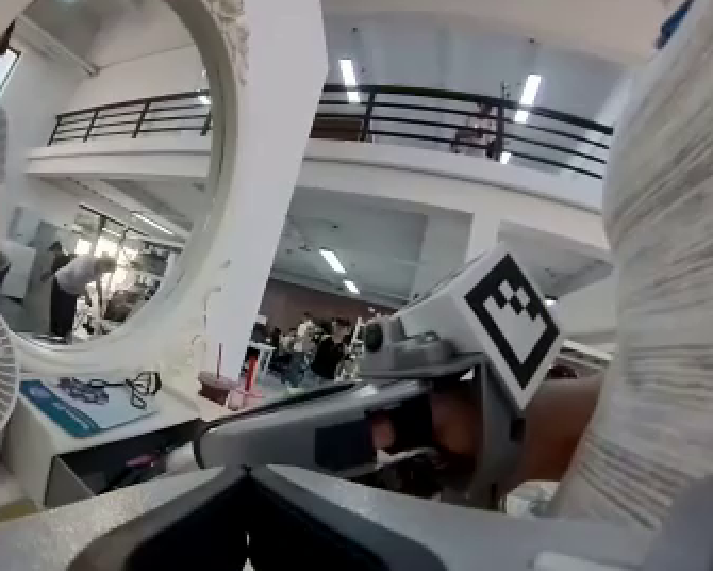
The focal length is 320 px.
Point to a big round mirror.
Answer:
[96,158]

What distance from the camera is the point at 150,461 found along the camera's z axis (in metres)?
0.29

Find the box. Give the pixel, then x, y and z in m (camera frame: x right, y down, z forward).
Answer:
(43, 454), at (-0.252, 0.147, 0.162)

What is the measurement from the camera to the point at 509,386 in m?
0.14

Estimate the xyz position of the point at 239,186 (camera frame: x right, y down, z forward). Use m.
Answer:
(-0.232, -0.210, 0.622)

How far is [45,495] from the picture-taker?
0.510ft

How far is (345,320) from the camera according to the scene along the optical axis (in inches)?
200.79

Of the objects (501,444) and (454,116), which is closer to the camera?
(501,444)

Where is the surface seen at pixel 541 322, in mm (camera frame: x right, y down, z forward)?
(99, 18, 171)

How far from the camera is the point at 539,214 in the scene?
2.72m

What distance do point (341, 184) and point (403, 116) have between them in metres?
1.27

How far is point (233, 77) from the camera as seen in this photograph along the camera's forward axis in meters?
0.52

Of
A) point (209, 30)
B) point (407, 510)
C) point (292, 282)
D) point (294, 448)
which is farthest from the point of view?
point (292, 282)

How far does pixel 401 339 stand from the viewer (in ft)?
0.64

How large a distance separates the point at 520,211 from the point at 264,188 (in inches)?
100.21

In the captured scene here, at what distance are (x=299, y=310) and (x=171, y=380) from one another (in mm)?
4765

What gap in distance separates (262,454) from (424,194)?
9.580ft

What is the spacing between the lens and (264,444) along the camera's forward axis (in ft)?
0.39
